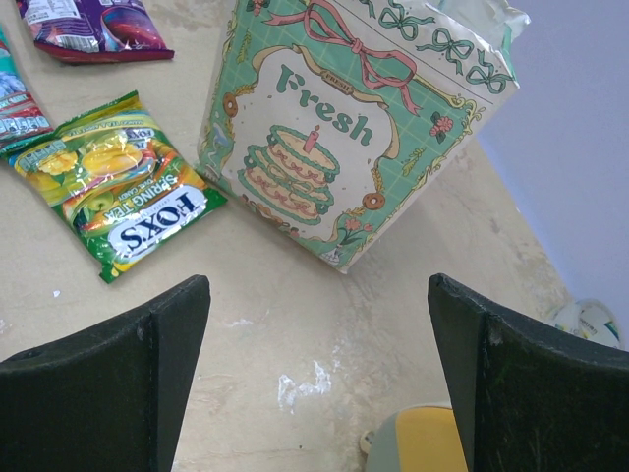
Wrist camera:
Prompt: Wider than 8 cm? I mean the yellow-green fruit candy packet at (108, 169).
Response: yep

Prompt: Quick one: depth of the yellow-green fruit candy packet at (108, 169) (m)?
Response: 0.360 m.

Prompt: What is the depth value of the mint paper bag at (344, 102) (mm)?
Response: About 286 mm from the camera.

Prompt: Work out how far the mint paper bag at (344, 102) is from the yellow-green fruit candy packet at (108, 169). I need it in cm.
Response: That's roughly 23.3 cm.

